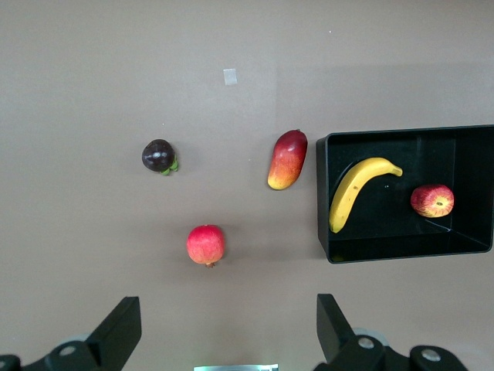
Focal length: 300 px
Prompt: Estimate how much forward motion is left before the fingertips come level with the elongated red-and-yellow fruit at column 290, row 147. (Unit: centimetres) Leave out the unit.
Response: 41.5

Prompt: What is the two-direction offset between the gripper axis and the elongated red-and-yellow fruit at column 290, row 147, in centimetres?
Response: right: 8.8 / up: 10.5

